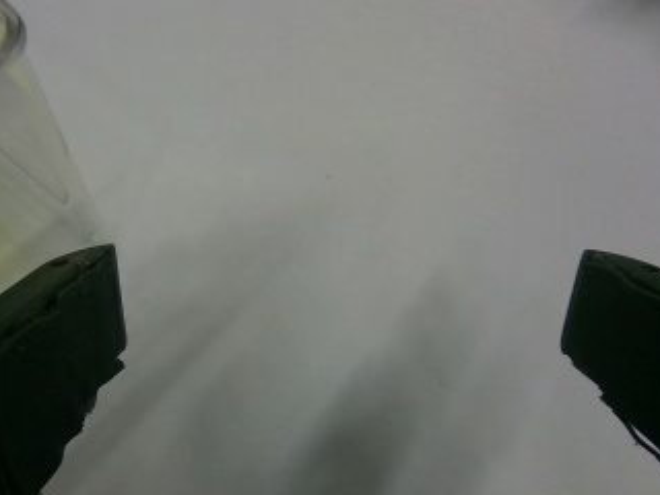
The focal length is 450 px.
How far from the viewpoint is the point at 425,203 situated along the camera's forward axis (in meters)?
0.17

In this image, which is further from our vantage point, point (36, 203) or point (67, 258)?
point (36, 203)

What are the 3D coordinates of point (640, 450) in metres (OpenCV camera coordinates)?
(0.096, 0.063, 0.144)

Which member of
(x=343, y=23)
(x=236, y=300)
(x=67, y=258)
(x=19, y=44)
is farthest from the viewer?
(x=343, y=23)

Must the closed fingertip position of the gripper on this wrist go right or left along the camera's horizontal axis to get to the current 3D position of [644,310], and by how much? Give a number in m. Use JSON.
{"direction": "right", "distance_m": 0.048}

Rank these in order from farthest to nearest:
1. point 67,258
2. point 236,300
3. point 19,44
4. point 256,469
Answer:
point 19,44
point 236,300
point 256,469
point 67,258

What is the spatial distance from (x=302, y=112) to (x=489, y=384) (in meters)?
0.12

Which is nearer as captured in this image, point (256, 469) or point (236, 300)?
point (256, 469)

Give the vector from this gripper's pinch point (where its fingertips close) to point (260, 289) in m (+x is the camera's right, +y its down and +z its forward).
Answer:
(-0.025, 0.006, 0.029)

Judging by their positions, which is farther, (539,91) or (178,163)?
(539,91)

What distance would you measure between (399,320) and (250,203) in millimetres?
65

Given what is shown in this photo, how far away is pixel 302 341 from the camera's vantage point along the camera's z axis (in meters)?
0.14

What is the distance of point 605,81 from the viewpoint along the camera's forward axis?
234 millimetres

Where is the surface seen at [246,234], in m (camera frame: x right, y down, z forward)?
(-0.029, -0.005, 0.152)

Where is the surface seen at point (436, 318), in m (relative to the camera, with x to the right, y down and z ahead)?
(0.035, 0.024, 0.151)

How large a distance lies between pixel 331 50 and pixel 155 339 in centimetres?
15.0

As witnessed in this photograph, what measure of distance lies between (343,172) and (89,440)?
12.1 centimetres

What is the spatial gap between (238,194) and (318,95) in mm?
62

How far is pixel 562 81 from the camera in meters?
0.23

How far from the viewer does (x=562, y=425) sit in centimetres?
14.3

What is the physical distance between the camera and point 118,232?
5.61 inches

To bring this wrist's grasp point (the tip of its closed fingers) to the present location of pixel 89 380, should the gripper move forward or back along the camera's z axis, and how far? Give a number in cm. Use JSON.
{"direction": "back", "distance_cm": 4.0}

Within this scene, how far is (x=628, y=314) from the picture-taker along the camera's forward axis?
0.253 feet

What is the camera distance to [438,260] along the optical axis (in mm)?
162

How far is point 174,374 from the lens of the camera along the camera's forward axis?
12.5cm

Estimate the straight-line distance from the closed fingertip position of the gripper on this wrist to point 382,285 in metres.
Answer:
0.04

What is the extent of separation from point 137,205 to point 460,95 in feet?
0.49
